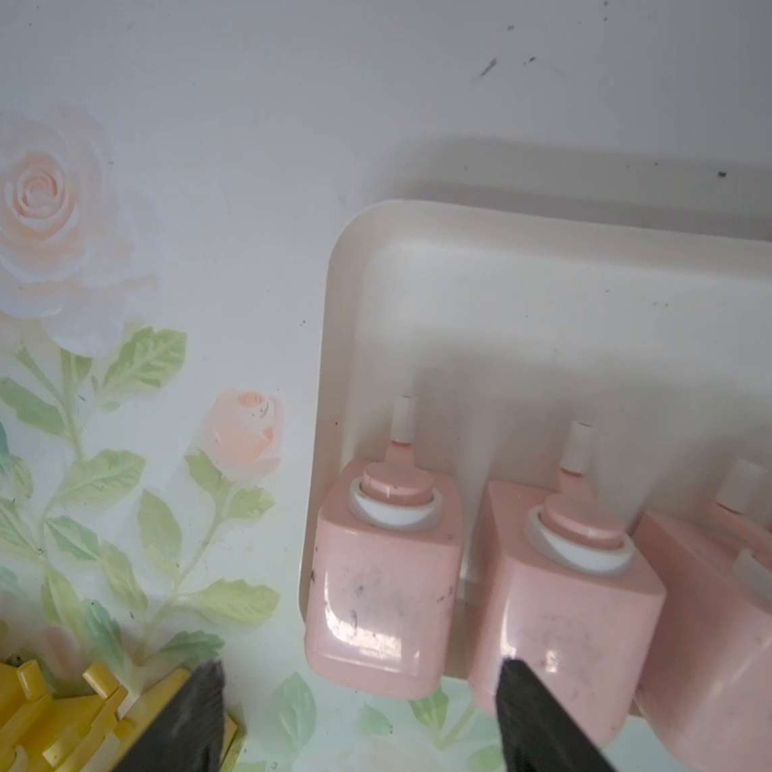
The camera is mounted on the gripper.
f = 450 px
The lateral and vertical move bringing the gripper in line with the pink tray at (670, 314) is 5.3 in to the right and 1.5 in up.
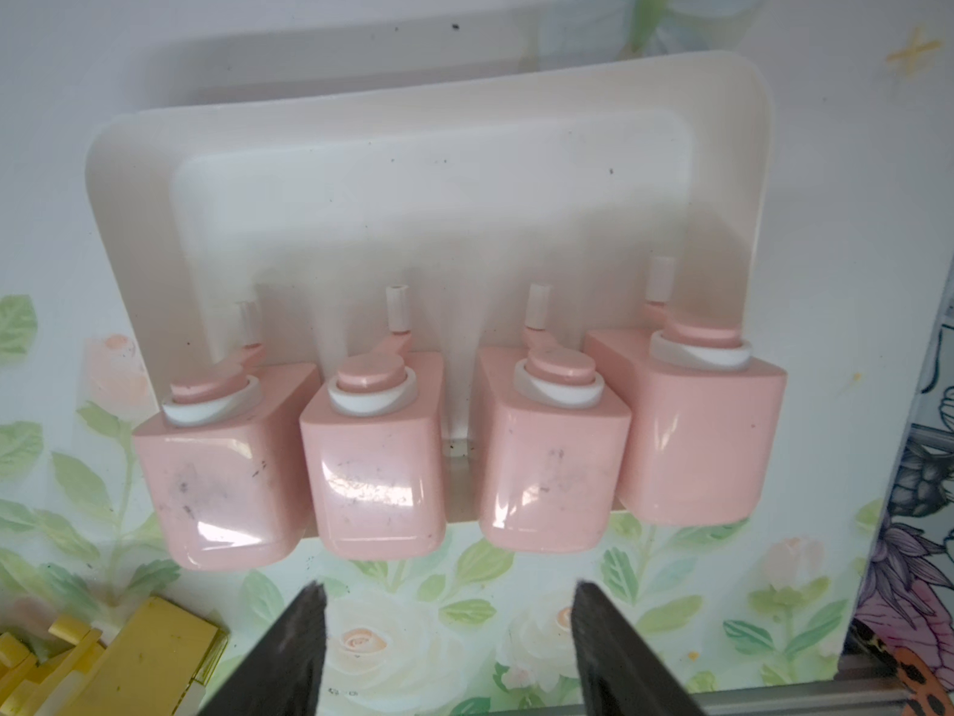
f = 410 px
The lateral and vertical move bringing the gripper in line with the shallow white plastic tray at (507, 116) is 1.0 in to the right and 4.0 in up.
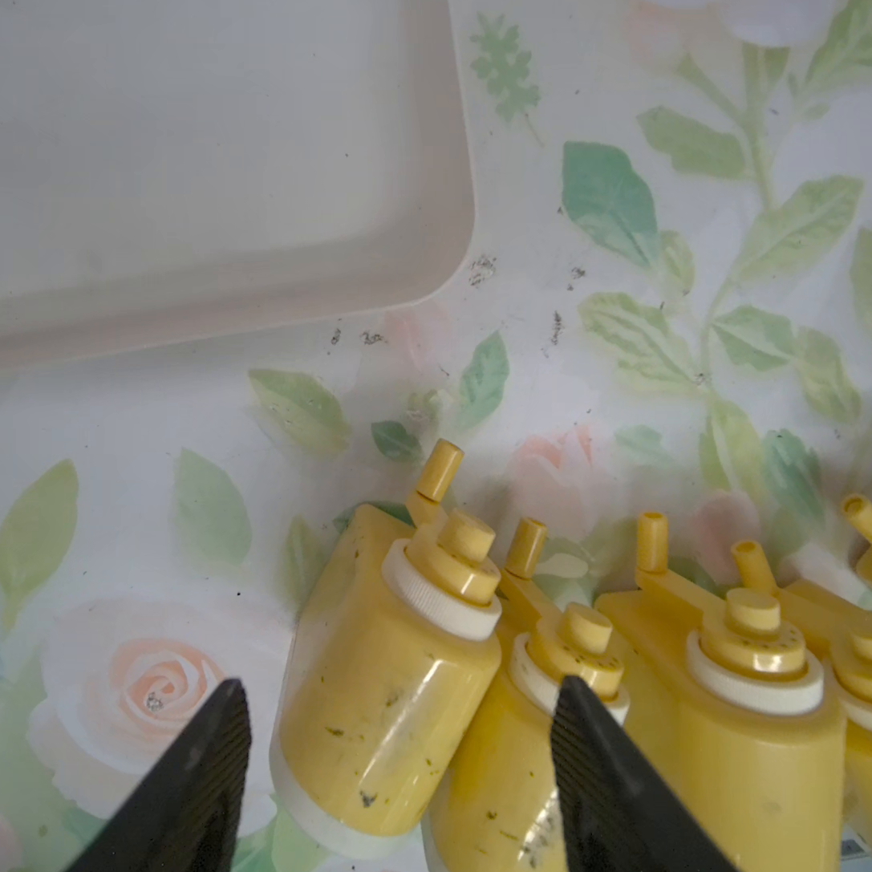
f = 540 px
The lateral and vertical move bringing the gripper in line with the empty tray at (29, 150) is 5.3 in to the left and 3.1 in up.
